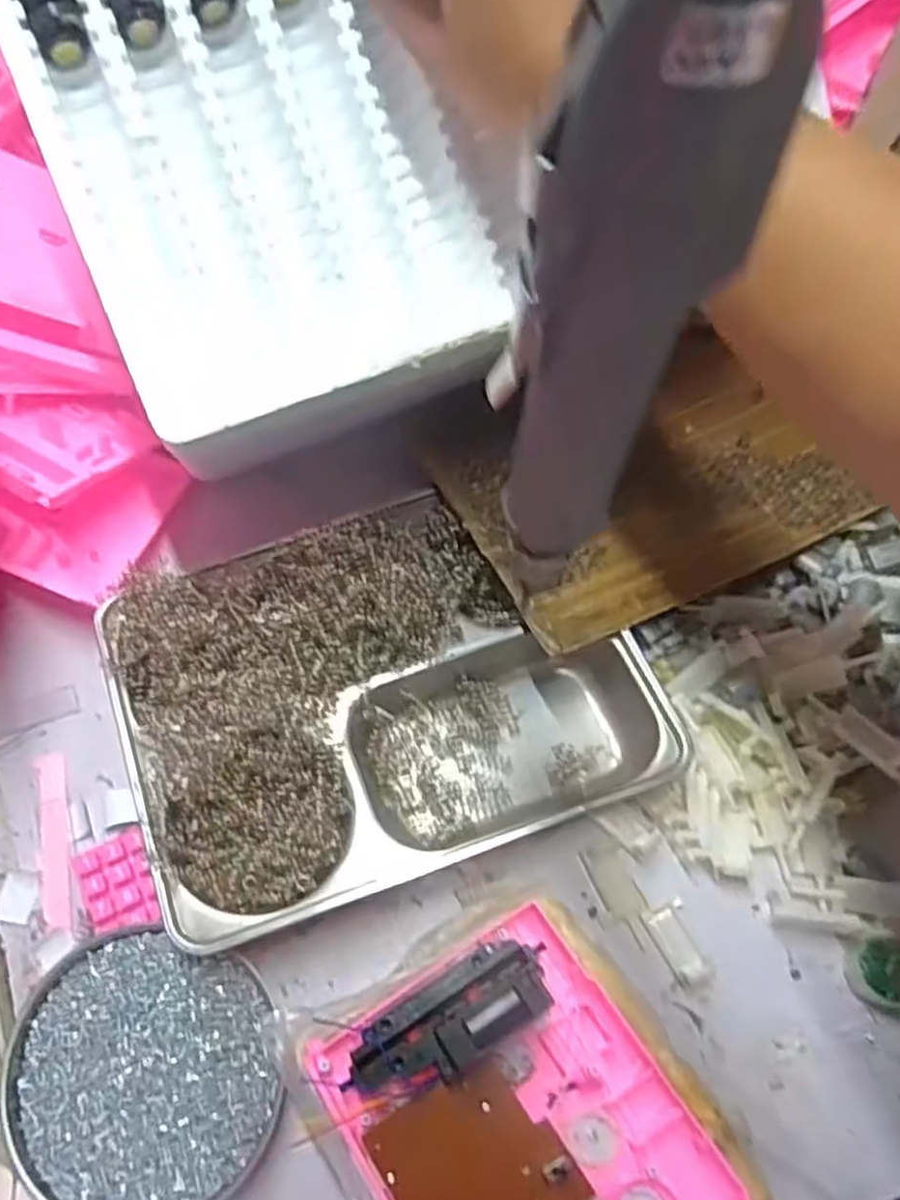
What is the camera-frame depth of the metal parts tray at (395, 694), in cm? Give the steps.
Edges: (146, 851), (647, 659)
Actual size across the line of sight ≈ 29.7 cm
Size in pixels = √((647 − 146)² + (851 − 659)²) = 537 px
Focal length ≈ 750 px
Distance = focal length × actual size ÷ size in pixels = 750 × 29.7 ÷ 537 = 41.5 cm
